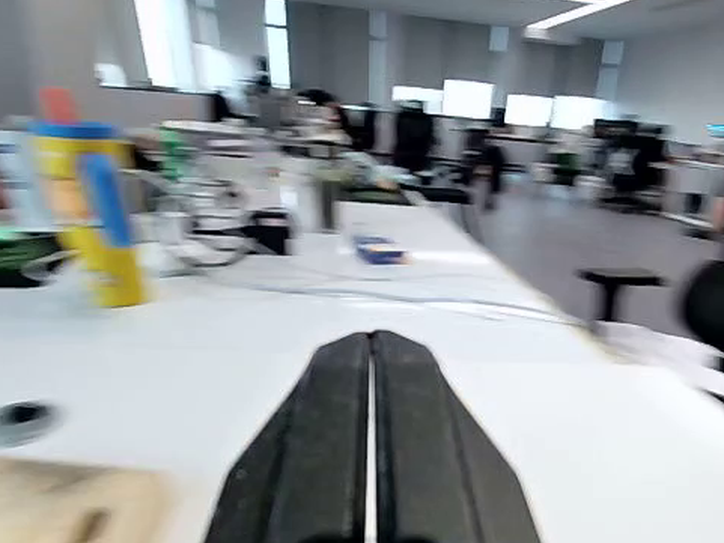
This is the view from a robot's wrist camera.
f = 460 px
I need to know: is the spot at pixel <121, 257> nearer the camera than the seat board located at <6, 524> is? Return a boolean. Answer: False
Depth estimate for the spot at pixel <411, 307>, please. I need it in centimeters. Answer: It's about 63.0 cm away.
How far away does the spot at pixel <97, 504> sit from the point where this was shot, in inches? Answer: Close to 9.8 in.
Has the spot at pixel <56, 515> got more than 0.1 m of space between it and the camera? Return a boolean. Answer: True
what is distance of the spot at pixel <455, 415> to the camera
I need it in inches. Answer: Estimated at 2.6 in.
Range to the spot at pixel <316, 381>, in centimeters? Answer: Around 7.3 cm.
